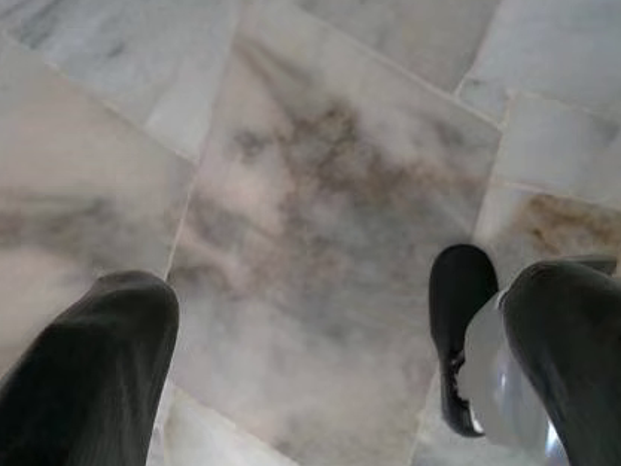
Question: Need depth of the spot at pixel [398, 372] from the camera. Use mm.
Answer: Approximately 636mm.

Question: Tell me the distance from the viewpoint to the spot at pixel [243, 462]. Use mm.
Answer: Approximately 659mm.

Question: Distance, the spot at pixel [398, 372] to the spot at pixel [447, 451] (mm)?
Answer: Approximately 97mm.

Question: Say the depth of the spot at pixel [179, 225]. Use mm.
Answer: Approximately 681mm.

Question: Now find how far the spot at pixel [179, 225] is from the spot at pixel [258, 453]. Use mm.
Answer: Approximately 268mm.

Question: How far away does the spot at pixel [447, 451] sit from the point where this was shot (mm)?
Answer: Approximately 624mm.

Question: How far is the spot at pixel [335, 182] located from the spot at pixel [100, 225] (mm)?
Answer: Approximately 274mm.

